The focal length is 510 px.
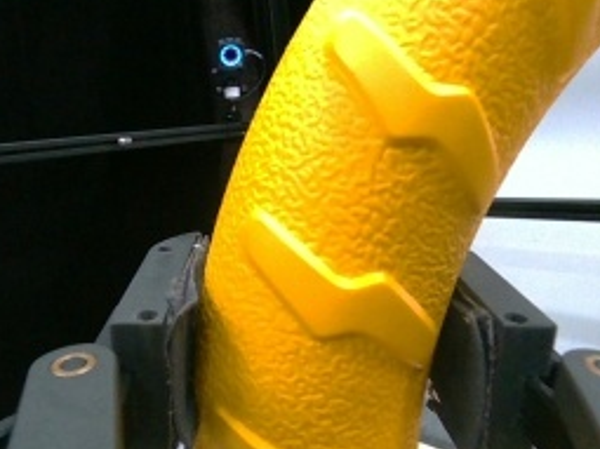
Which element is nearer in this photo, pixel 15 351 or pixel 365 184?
pixel 365 184

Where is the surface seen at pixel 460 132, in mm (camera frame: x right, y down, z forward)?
(20, -11, 66)

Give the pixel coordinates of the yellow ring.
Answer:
(356,257)

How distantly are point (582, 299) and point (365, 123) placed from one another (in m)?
1.800

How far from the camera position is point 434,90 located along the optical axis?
6.5 cm

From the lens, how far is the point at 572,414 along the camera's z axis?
0.216ft

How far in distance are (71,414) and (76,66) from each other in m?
1.267

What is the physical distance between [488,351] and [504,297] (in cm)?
1.0

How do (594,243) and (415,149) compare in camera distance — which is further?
(594,243)

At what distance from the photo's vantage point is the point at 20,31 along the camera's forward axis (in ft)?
3.476

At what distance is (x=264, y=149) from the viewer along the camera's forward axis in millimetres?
73

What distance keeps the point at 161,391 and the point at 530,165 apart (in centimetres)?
176.1

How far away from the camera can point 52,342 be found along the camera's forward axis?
3.860 feet

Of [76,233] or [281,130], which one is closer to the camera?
[281,130]

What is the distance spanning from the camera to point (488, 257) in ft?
5.888

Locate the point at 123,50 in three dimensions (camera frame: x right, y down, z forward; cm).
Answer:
(-43.5, -42.8, 124.7)

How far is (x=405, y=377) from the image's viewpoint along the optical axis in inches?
2.91

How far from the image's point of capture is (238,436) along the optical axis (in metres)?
0.075
